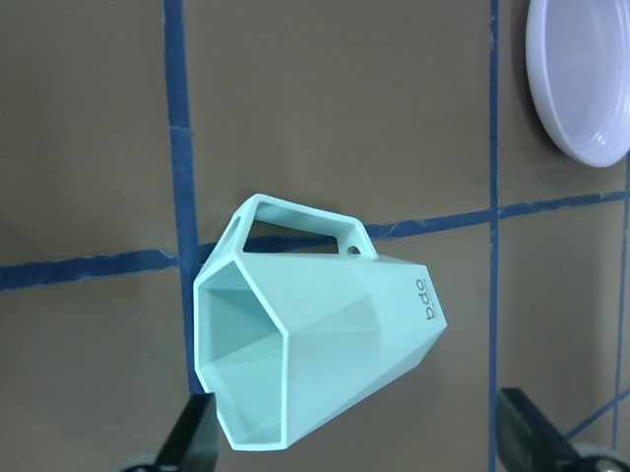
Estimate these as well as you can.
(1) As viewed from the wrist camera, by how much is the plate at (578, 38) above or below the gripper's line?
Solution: Up: 20.4 cm
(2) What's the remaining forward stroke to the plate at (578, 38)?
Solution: 26.6 cm
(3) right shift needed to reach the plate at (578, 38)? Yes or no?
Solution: Yes
